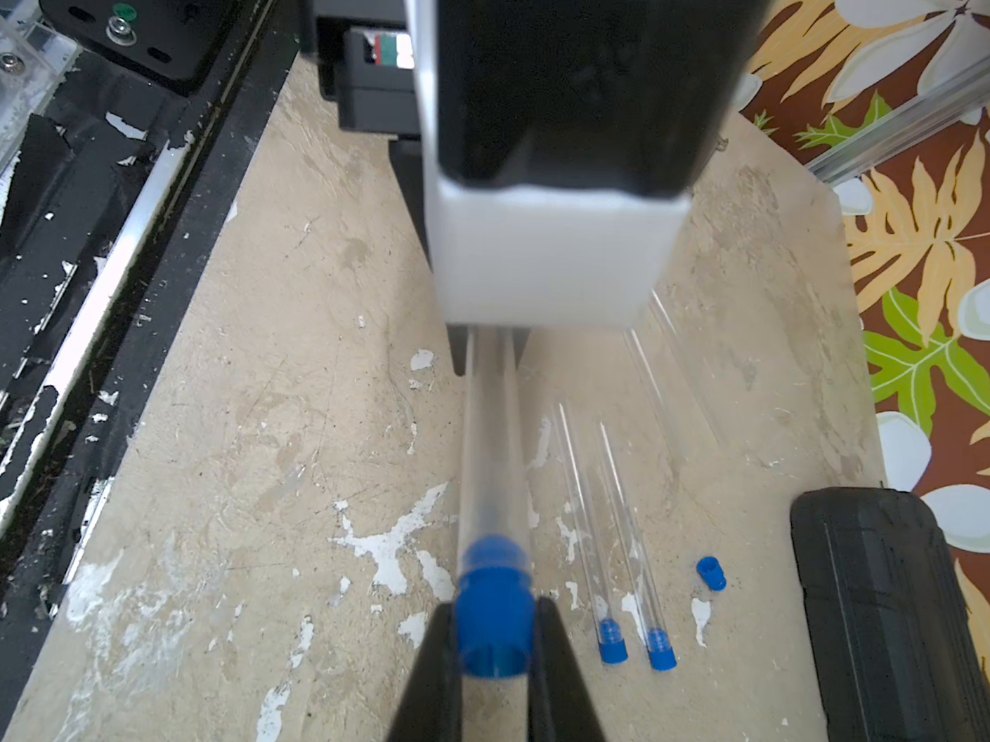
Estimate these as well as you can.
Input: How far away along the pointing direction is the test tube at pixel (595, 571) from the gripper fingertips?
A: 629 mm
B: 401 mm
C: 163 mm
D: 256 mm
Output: C
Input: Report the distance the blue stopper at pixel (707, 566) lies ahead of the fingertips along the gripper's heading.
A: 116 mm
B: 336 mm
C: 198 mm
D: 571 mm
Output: C
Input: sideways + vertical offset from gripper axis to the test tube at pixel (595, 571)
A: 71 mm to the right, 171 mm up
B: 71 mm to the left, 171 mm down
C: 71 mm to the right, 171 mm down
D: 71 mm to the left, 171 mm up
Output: C
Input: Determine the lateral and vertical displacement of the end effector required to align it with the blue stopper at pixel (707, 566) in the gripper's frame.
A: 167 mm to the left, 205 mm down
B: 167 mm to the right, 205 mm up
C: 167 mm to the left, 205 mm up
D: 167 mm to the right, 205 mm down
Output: D
